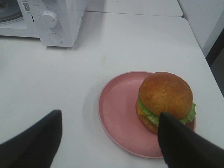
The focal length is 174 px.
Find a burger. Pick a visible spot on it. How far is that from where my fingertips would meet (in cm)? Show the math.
Where the fingertips would meet: at (112, 123), depth ≈ 12.0 cm
Burger: at (165, 100), depth ≈ 31.5 cm
Forward = object depth - fingertip depth = 31.5 - 12.0 = 19.5 cm
Right of the fingertips ≈ 9.4 cm
Down from the fingertips ≈ 0.9 cm
Distance = √(forward² + right² + down²) = √(19.5² + 9.4² + 0.9²) = 21.7 cm
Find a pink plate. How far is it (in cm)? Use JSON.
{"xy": [117, 108], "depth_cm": 39.8}
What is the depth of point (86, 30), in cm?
59.4
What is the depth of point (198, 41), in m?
0.582
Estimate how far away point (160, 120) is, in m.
0.120
